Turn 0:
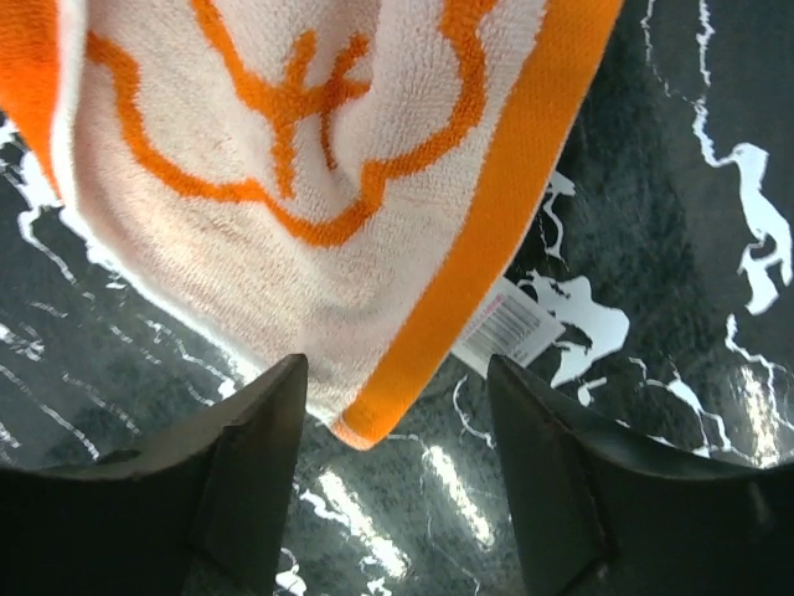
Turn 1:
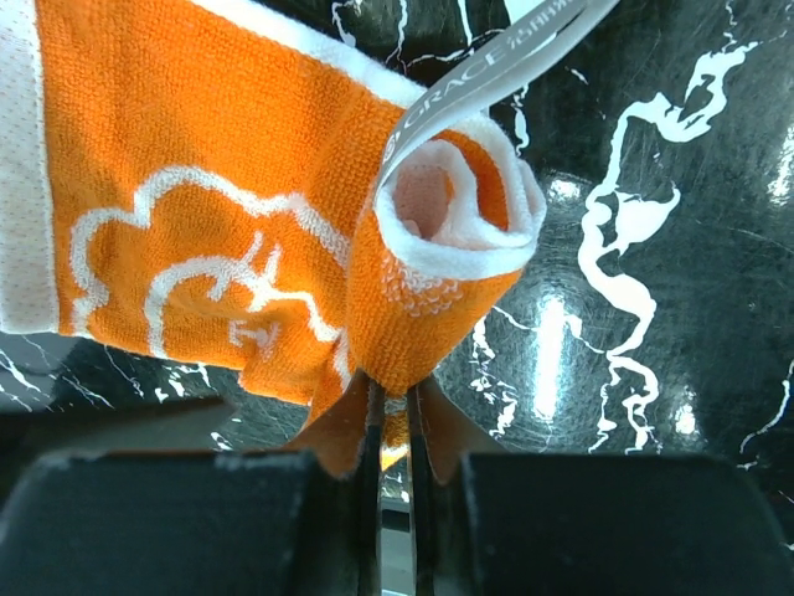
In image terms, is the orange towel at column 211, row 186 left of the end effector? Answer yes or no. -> Yes.
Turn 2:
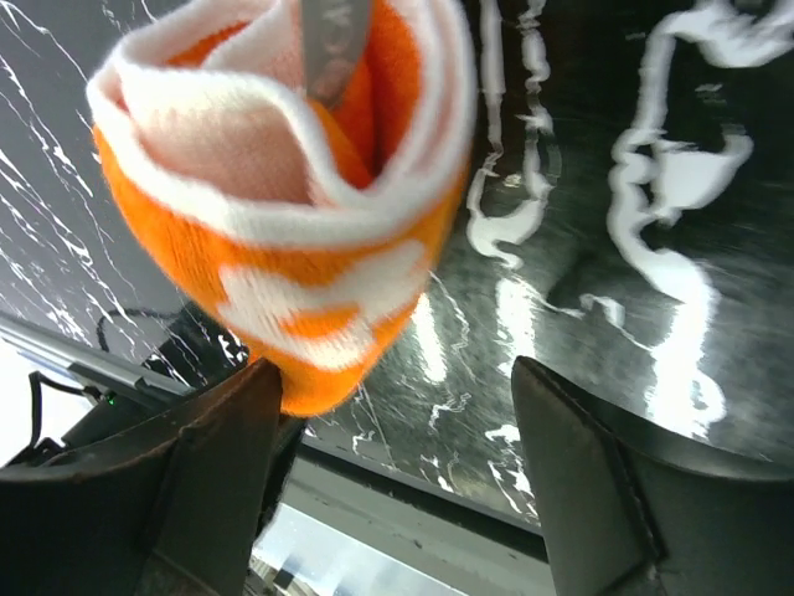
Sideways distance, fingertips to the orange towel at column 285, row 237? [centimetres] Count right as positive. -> -1.8
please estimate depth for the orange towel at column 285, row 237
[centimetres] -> 8.3
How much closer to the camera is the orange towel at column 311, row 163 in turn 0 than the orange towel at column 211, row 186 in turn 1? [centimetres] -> 2.6
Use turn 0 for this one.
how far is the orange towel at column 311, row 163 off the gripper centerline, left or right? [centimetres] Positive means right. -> -2.0
